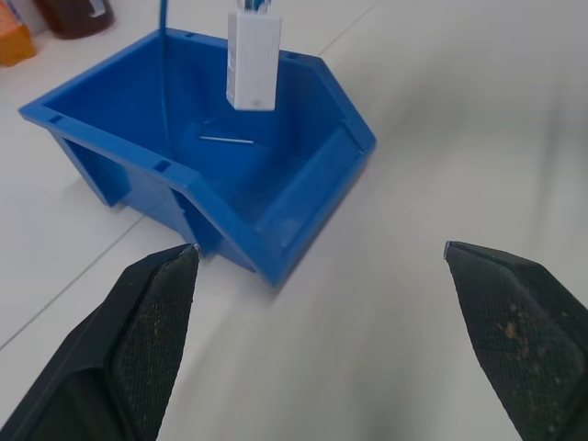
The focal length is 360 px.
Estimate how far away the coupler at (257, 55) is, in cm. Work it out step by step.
Actual size ≈ 2.6 cm
Endpoints: (228, 54), (278, 56)
Size in pixels = √((278 − 228)² + (56 − 54)²) = 50 px
Depth = focal length × actual size / size in pixels = 360 × 2.6 / 50 = 18.7 cm
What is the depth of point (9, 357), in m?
0.205
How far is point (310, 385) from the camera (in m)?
0.178
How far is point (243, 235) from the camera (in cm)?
17.5
